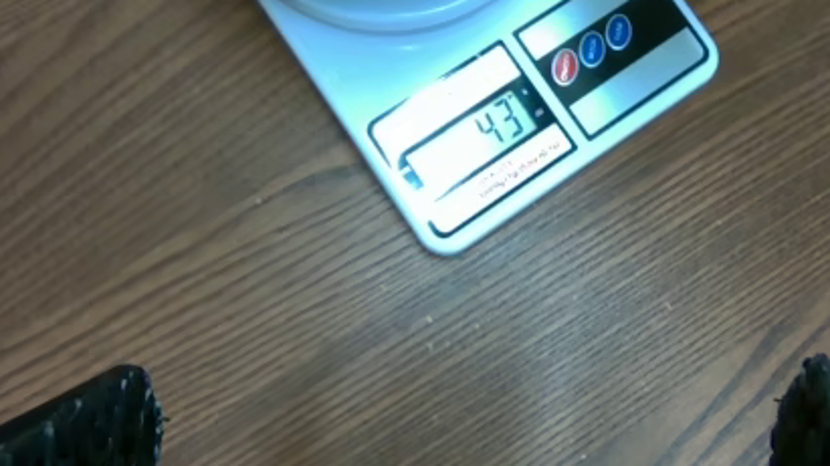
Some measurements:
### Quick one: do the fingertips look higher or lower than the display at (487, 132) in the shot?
In the shot, the fingertips appear lower than the display at (487, 132).

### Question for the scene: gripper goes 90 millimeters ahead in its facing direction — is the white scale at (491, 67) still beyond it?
Yes.

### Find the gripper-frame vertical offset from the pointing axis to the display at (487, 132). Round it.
It's 3 centimeters down.

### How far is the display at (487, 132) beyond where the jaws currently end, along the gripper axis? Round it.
I'd say 18 centimeters.

